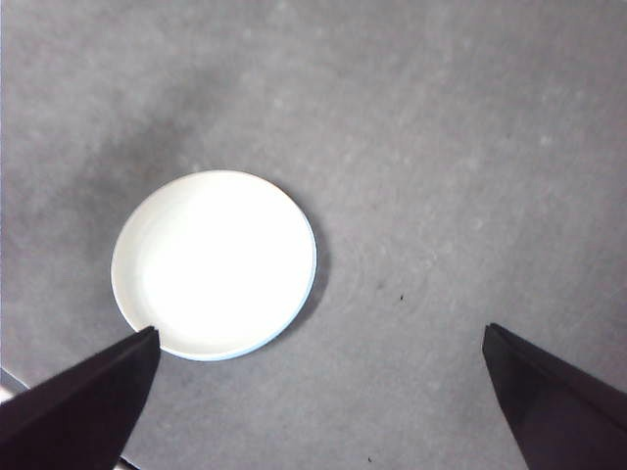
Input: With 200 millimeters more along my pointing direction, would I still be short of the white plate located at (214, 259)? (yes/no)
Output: Yes.
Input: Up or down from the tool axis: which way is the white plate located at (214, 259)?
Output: Down.
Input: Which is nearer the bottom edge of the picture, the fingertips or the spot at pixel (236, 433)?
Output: The spot at pixel (236, 433).
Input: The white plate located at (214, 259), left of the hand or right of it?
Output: Left.
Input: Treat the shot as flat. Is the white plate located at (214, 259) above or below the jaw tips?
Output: Above.
